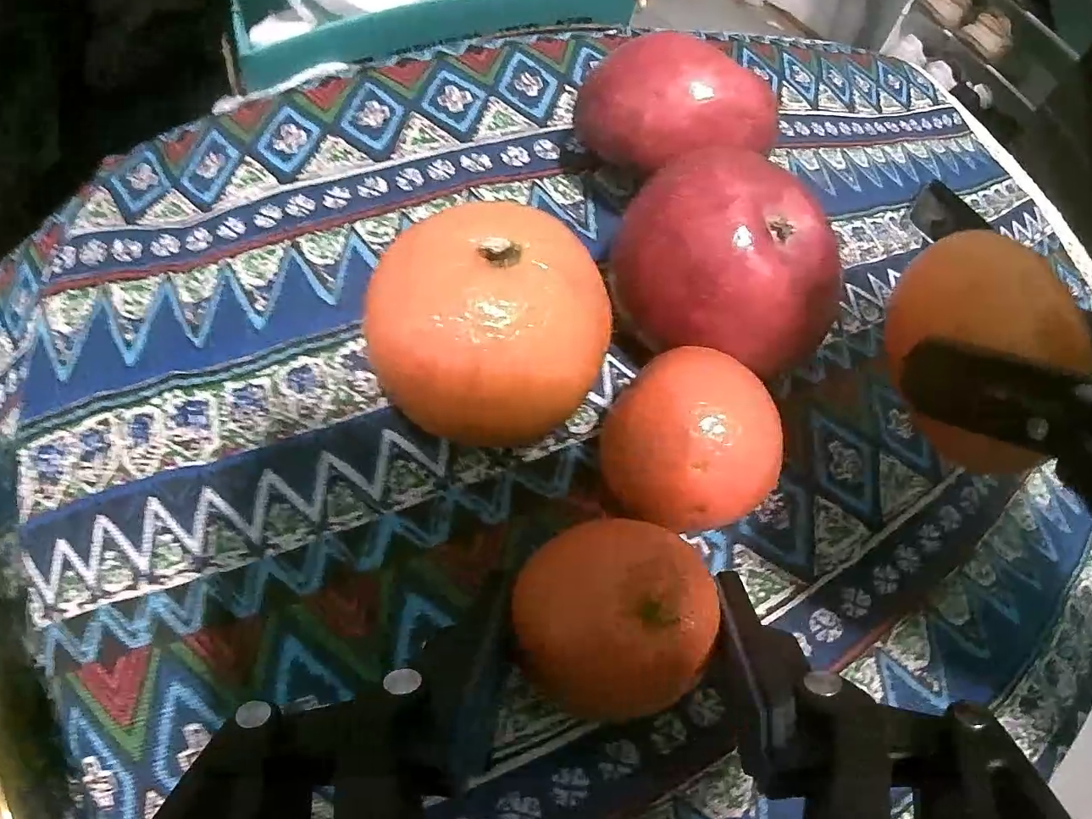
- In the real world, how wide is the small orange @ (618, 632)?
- About 4.1 centimetres
